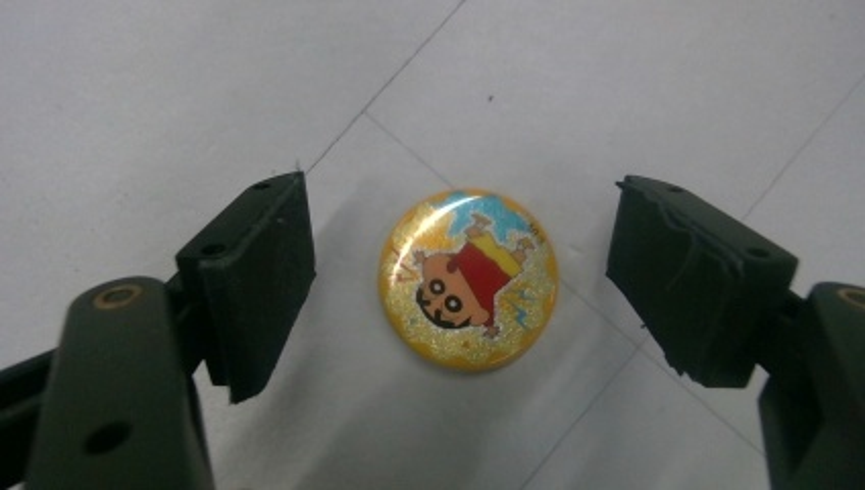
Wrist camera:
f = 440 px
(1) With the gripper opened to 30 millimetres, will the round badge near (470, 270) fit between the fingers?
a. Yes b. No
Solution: b.
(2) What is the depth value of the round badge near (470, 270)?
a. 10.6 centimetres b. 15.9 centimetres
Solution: a.
